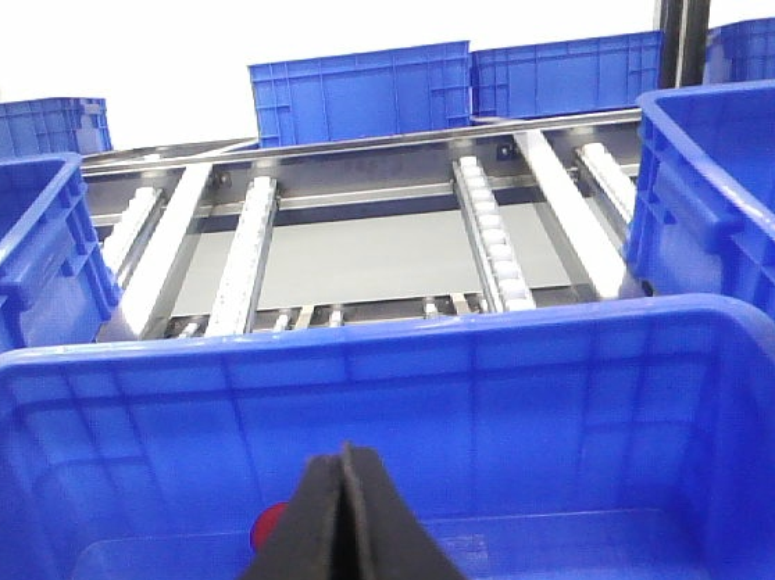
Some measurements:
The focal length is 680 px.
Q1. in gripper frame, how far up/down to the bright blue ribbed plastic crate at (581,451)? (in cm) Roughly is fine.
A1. Move the gripper 15 centimeters down.

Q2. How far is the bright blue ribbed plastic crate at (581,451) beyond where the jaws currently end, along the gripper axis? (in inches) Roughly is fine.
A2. 11 inches.

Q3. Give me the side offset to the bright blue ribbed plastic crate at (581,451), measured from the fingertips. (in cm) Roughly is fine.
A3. About 15 centimeters to the right.

